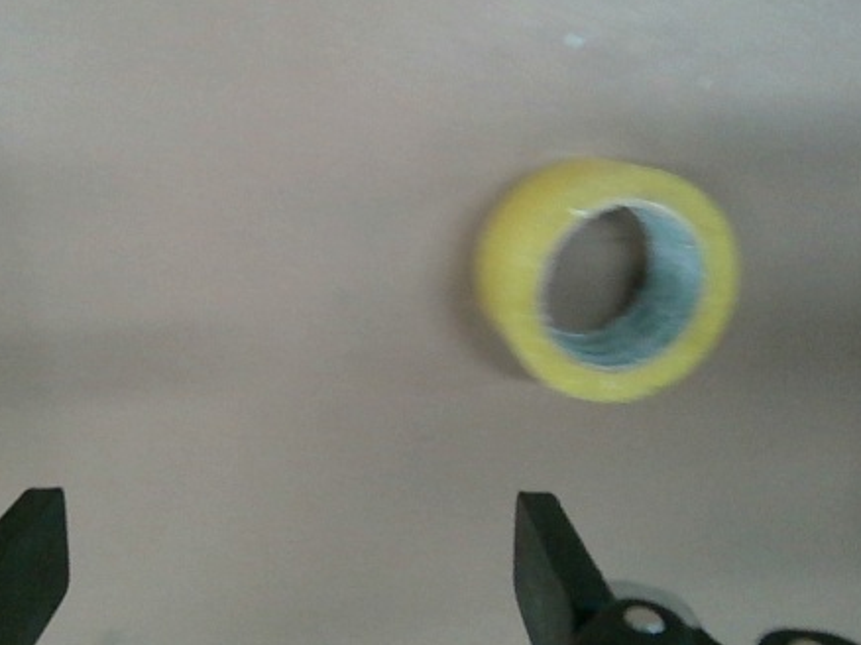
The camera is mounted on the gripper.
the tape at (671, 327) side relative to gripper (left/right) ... Right.
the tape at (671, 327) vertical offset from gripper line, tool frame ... Up: 0.006 metres.
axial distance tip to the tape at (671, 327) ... 0.206 metres.
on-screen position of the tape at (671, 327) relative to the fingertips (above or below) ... Above.
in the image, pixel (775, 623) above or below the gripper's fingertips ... Below.
